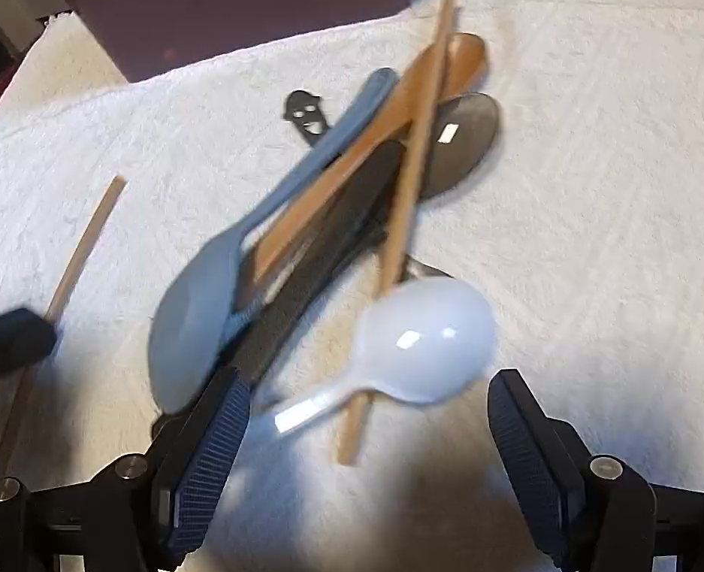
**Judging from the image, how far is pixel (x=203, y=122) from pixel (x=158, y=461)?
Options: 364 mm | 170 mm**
170 mm

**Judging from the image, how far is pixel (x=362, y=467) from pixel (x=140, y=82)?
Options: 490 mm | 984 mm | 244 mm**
244 mm

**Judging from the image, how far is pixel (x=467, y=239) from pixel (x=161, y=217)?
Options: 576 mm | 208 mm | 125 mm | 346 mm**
125 mm

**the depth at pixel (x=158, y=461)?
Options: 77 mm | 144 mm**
77 mm

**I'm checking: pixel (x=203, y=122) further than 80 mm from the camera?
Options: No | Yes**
Yes

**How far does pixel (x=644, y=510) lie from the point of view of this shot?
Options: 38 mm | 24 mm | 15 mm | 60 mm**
60 mm

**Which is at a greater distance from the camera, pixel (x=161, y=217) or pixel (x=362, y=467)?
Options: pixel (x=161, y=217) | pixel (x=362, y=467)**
pixel (x=161, y=217)

